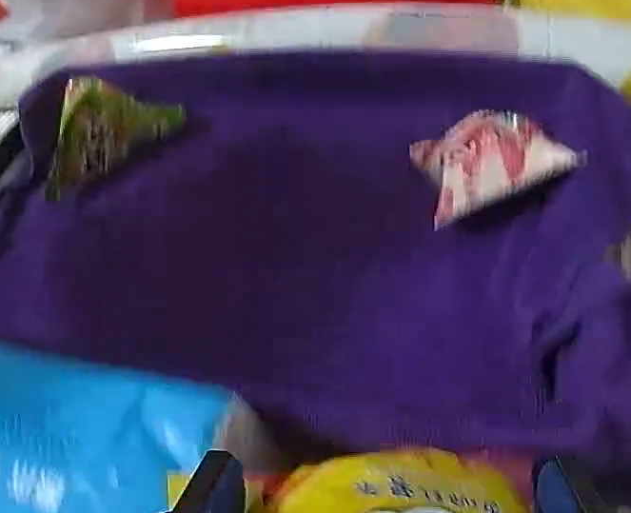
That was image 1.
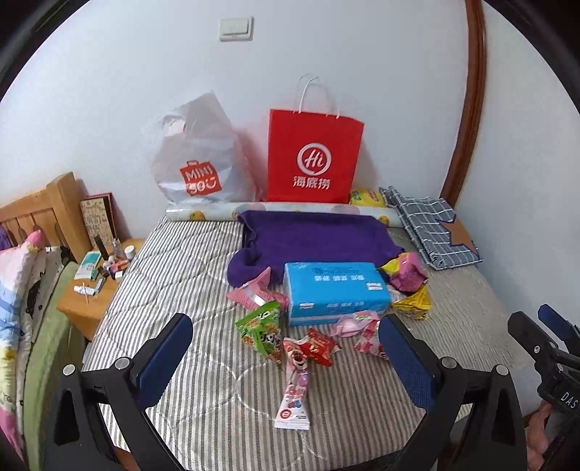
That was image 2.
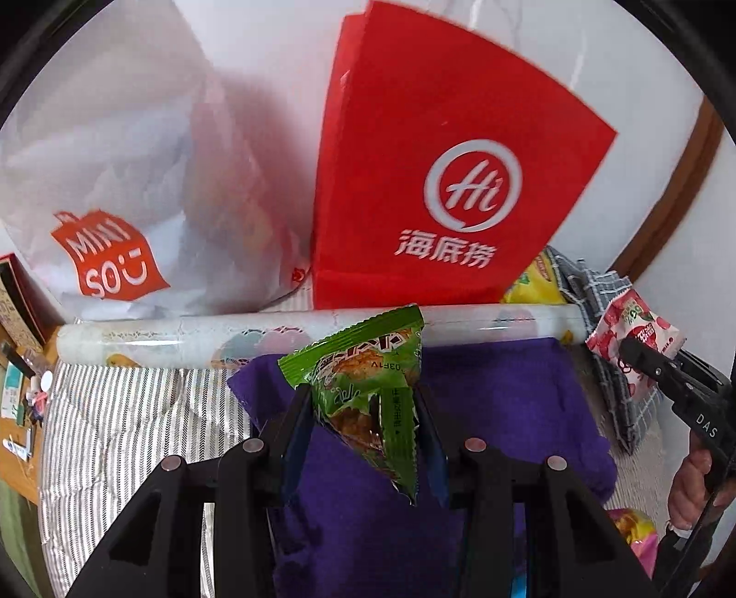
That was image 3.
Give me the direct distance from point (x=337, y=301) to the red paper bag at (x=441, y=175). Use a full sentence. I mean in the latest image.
The real-world distance between point (x=337, y=301) and the red paper bag at (x=441, y=175) is approximately 0.153 m.
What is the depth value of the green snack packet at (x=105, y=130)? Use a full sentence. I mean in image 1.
The camera's distance to the green snack packet at (x=105, y=130) comes out to 0.304 m.
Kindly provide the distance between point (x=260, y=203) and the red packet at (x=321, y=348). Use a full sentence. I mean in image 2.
The Euclidean distance from point (x=260, y=203) to the red packet at (x=321, y=348) measures 0.382 m.
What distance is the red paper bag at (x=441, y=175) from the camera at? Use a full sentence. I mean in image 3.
The z-distance from the camera to the red paper bag at (x=441, y=175) is 0.183 m.
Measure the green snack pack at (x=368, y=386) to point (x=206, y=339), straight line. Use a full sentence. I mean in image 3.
Measured in 3D, the distance from the green snack pack at (x=368, y=386) to point (x=206, y=339) is 0.151 m.
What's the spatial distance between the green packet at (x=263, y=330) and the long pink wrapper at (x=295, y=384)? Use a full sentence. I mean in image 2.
distance from the green packet at (x=263, y=330) to the long pink wrapper at (x=295, y=384) is roughly 0.080 m
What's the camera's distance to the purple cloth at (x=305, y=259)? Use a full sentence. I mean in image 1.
In camera coordinates, the purple cloth at (x=305, y=259) has a depth of 0.255 m.
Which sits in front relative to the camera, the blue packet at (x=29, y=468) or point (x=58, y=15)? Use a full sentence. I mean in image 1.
Comparing the blue packet at (x=29, y=468) and point (x=58, y=15), the smaller distance from the camera belongs to the blue packet at (x=29, y=468).
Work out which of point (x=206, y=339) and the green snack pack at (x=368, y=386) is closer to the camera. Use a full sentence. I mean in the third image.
Looking at point (x=206, y=339) and the green snack pack at (x=368, y=386), what sits nearer the lens is the green snack pack at (x=368, y=386).
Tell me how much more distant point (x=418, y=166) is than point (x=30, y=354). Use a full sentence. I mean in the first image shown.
The depth offset of point (x=418, y=166) relative to point (x=30, y=354) is 0.101 m.
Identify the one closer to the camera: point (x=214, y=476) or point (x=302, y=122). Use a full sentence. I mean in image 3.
For point (x=214, y=476) versus point (x=302, y=122), closer to the camera is point (x=214, y=476).
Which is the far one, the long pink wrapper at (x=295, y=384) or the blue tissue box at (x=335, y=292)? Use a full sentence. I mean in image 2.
Of the long pink wrapper at (x=295, y=384) and the blue tissue box at (x=335, y=292), the one sitting further away is the blue tissue box.
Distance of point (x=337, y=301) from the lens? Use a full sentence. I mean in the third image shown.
The z-distance from the camera to point (x=337, y=301) is 0.276 m.
